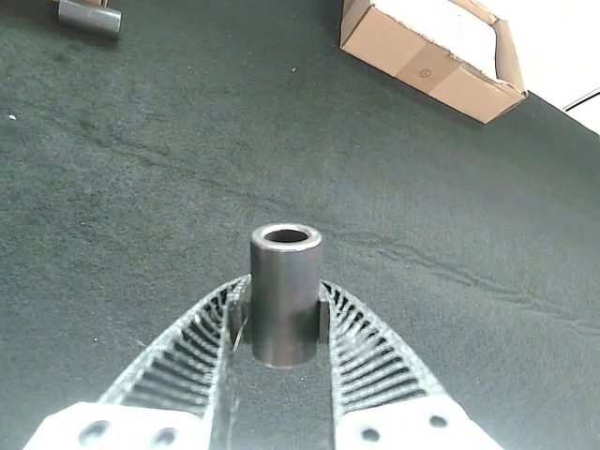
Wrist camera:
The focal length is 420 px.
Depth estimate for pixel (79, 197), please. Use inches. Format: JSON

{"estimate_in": 9.0}

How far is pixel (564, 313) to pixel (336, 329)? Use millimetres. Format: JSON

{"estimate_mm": 369}

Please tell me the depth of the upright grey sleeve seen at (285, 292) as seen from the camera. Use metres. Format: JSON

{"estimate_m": 0.116}

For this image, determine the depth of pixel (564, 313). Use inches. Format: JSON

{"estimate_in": 15.5}

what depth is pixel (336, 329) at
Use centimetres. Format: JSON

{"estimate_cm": 10.8}

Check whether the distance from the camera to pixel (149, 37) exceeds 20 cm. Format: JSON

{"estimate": true}

